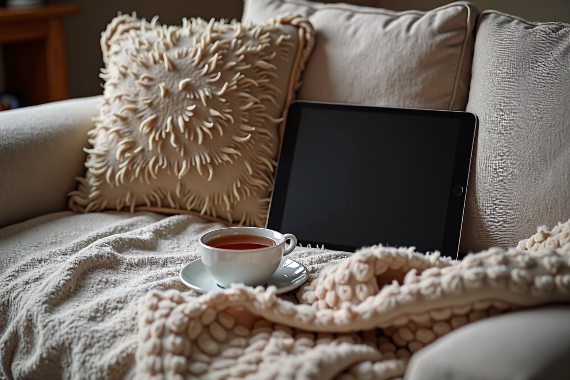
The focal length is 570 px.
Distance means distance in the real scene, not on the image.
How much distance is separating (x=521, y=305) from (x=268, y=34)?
77cm

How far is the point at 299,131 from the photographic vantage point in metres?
1.15

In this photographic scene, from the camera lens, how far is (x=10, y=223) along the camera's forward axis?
111 centimetres

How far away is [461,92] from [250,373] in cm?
76

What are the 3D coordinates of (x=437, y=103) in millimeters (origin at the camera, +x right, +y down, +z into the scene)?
(297, -169, 1116)

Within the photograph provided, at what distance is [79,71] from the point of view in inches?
97.7

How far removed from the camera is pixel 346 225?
3.45ft

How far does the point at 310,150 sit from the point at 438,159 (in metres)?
0.24

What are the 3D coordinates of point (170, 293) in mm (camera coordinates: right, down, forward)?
(-141, 127, 702)

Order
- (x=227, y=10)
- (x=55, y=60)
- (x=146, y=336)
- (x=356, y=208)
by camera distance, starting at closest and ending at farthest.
(x=146, y=336) < (x=356, y=208) < (x=55, y=60) < (x=227, y=10)

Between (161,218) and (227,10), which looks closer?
(161,218)

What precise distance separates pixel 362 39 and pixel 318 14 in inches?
5.9

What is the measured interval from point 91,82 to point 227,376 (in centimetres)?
218

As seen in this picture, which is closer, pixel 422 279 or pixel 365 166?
pixel 422 279

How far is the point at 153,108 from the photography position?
3.70ft

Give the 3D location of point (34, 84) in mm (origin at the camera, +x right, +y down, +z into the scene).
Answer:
(-988, -417, 2252)

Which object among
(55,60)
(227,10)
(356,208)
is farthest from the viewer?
(227,10)

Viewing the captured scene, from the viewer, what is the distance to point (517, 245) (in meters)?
0.92

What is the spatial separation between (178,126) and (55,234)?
0.30m

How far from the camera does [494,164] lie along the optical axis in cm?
101

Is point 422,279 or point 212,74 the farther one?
point 212,74

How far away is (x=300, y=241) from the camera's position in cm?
107

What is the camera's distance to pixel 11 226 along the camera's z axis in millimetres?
1076
